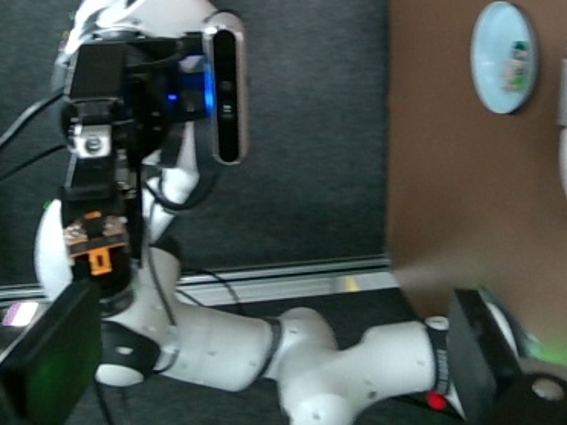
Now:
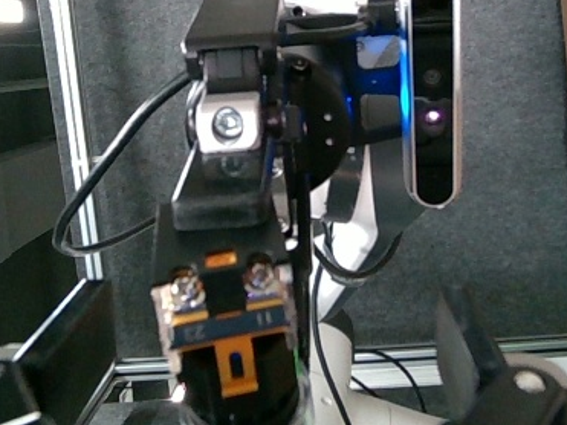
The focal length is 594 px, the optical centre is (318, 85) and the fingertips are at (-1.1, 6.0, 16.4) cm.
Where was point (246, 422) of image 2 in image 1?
[105, 287]
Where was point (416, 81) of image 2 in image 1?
[216, 86]
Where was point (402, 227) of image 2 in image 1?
[216, 173]
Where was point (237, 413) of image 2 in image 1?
[100, 283]
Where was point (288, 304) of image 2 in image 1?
[124, 233]
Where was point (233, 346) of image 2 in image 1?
[98, 252]
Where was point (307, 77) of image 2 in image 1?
[142, 90]
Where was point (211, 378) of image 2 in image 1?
[87, 267]
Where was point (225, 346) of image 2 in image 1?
[94, 252]
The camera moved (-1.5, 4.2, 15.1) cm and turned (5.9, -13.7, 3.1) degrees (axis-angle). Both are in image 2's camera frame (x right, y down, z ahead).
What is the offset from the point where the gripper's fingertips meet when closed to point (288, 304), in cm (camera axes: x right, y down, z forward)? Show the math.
Same point in image 1: (124, 233)
Lens distortion: small
Corrected for the turn = (124, 233) rotated by (-5.9, 13.7, -3.1) degrees = (279, 298)
Parallax in x = 279 - 288 = -9 px, too small to triangulate
Depth by eye ~ 15.3 cm
Right of the camera = (x - centre x) * depth / focal length = (288 - 318) * 15.3 / 594 = -0.8 cm
Down from the camera = (y - centre y) * depth / focal length = (304 - 85) * 15.3 / 594 = 5.6 cm
From the fingertips = (right, down, depth) - fingertips = (-0.8, 5.6, 15.3) - (-1.1, 6.0, 16.4) = (0.3, -0.4, -1.1) cm
Between the fingers? yes
